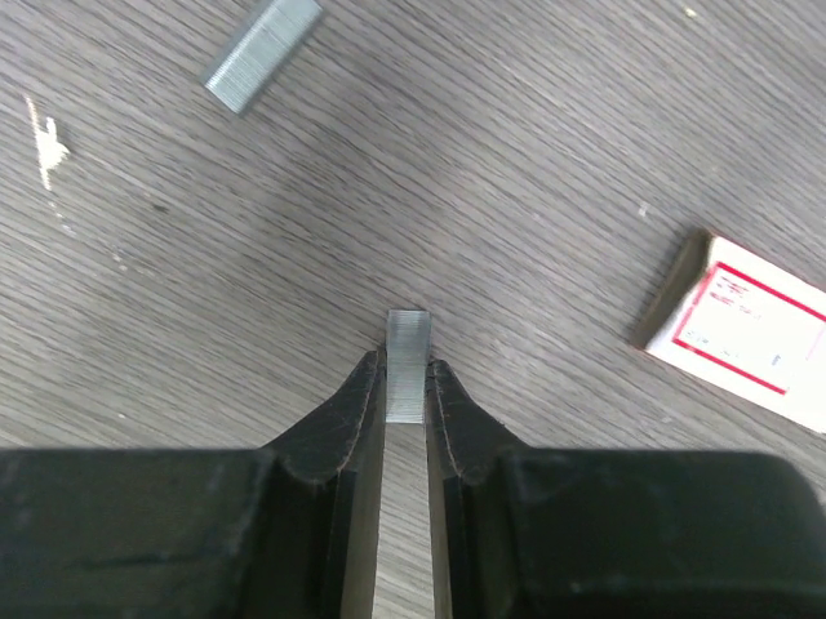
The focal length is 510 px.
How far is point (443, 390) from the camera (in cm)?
11.4
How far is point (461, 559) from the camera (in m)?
0.06
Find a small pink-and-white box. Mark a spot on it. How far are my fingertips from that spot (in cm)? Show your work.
Where the fingertips would meet: at (405, 370), depth ≈ 14.9 cm
Small pink-and-white box: at (749, 328), depth ≈ 14.8 cm
Ahead = object depth - fingertip depth = 14.8 - 14.9 = -0.1 cm
Right of the fingertips ≈ 10.2 cm
Down from the fingertips ≈ -1.2 cm
Straight-line distance = √(ahead² + right² + down²) = √((-0.1)² + 10.2² + (-1.2)²) = 10.3 cm
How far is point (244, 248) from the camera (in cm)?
14.3
